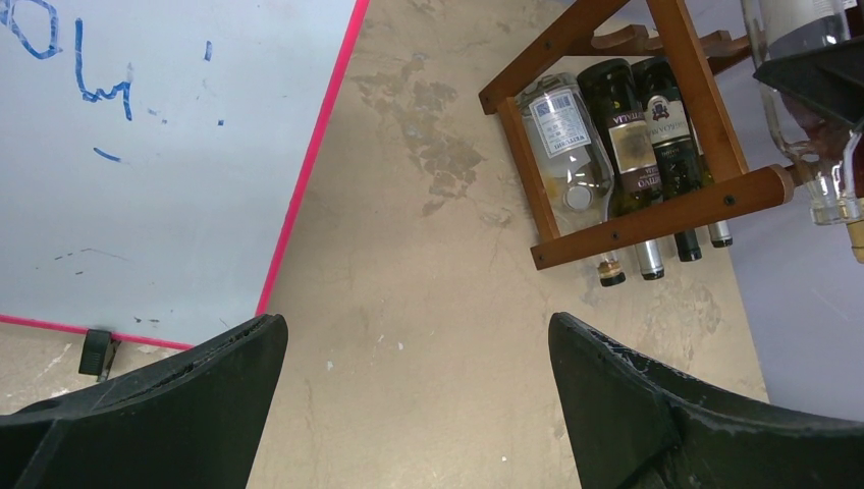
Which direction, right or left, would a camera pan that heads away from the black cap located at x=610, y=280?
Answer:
left
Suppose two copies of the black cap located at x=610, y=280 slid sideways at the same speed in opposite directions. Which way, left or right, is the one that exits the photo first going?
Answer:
right
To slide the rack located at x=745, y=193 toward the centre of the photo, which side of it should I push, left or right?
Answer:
right
